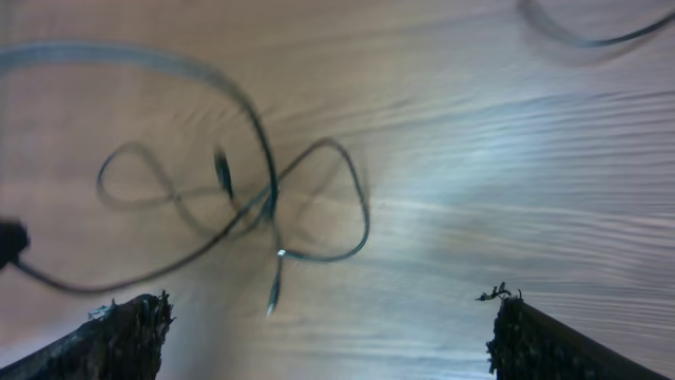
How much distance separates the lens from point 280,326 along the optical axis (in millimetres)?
464

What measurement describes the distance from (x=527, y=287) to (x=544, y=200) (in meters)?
0.094

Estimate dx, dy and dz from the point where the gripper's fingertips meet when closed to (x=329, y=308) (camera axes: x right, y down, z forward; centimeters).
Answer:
(-0.6, 12.0, 34.4)

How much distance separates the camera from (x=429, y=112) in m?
0.402

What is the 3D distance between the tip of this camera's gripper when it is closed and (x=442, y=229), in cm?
32.3

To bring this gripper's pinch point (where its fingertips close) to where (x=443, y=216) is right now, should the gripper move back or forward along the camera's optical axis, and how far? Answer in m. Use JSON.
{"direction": "forward", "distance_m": 0.298}

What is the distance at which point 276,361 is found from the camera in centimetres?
46.4

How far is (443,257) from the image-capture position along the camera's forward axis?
0.391 metres

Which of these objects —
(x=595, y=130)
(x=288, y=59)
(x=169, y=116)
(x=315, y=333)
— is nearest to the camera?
(x=595, y=130)

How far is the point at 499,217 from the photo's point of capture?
0.372 meters

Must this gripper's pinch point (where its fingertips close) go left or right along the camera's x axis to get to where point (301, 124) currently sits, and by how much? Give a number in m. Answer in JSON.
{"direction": "left", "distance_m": 0.045}

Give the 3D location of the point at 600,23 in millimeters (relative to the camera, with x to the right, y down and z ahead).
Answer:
(270, -166, 344)

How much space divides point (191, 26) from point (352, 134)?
1.079 ft

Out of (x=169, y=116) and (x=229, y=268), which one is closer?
(x=229, y=268)

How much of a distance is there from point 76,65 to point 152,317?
0.750 meters

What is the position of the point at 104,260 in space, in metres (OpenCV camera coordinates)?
(-0.400, 0.126, 0.592)

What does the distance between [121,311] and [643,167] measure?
431 mm

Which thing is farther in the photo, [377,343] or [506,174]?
[377,343]

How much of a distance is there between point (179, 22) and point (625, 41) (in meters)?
0.591

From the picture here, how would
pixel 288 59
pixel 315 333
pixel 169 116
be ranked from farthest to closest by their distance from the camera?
pixel 169 116 > pixel 288 59 > pixel 315 333

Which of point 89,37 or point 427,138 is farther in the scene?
point 89,37

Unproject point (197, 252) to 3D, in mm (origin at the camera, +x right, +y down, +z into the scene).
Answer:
(-208, 99, 519)

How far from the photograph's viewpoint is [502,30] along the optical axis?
0.377 m

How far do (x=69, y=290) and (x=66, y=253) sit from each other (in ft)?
0.222

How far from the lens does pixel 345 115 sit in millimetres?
440

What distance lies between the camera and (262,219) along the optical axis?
0.480m

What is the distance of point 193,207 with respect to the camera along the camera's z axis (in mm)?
524
